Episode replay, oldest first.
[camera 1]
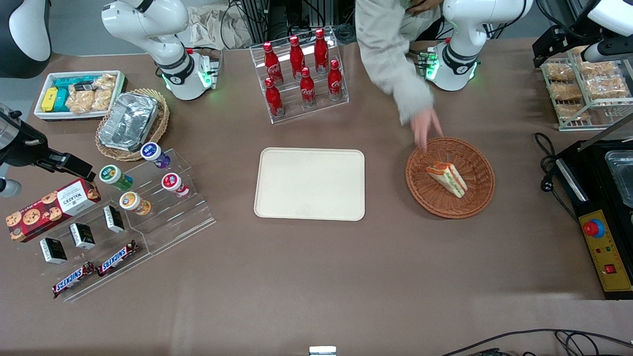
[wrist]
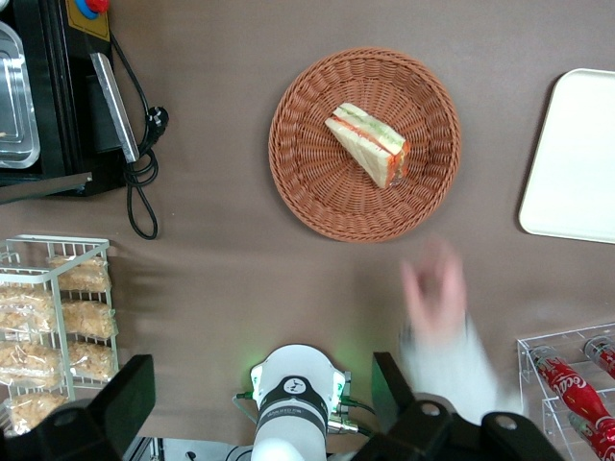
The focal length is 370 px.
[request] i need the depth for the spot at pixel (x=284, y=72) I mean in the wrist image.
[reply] The camera depth at the spot at pixel (x=284, y=72) is 59.8cm.
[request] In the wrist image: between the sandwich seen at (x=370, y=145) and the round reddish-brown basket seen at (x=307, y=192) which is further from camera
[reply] Between the sandwich seen at (x=370, y=145) and the round reddish-brown basket seen at (x=307, y=192), the greater distance from the camera belongs to the round reddish-brown basket.
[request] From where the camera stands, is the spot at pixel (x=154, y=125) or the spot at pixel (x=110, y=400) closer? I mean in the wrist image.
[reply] When the spot at pixel (x=154, y=125) and the spot at pixel (x=110, y=400) are compared by distance to the camera, the closer is the spot at pixel (x=110, y=400).
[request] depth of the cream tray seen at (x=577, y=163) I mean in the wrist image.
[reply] The photo places the cream tray seen at (x=577, y=163) at a depth of 61.2cm.
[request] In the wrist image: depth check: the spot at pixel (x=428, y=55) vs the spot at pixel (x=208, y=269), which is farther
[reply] Given the spot at pixel (x=428, y=55) and the spot at pixel (x=208, y=269), the farther one from the lens is the spot at pixel (x=208, y=269).
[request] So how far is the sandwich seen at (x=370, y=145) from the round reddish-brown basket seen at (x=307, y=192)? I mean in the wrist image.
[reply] The distance of the sandwich seen at (x=370, y=145) from the round reddish-brown basket seen at (x=307, y=192) is about 14.9cm.
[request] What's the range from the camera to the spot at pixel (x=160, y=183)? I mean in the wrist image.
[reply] The depth of the spot at pixel (x=160, y=183) is 66.0cm.
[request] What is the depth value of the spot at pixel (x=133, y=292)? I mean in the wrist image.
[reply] The camera depth at the spot at pixel (x=133, y=292) is 72.3cm.
